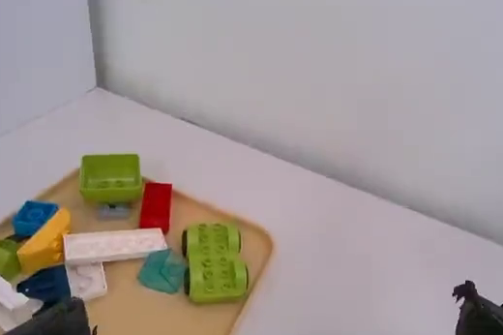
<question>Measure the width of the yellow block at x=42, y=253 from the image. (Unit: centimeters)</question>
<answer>Roughly 3.6 cm</answer>
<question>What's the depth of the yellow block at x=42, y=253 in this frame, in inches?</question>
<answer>Roughly 13.9 in</answer>
